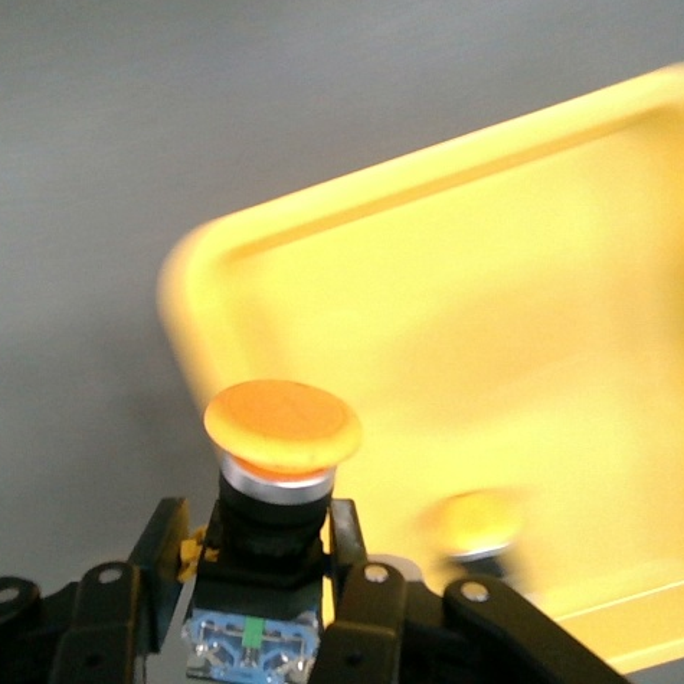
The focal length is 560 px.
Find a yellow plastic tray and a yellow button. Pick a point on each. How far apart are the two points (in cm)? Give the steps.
Yellow plastic tray: at (513, 294), depth ≈ 28.6 cm
Yellow button: at (285, 428), depth ≈ 13.3 cm
Gap across the image ≈ 12.6 cm
Depth gap = 28.6 - 13.3 = 15.3 cm
Distance = √(gap across the image² + depth gap²) = √(12.6² + 15.3²) = 19.8 cm
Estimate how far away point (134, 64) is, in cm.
24.8
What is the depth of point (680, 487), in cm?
32.7
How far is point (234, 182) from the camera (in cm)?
26.6
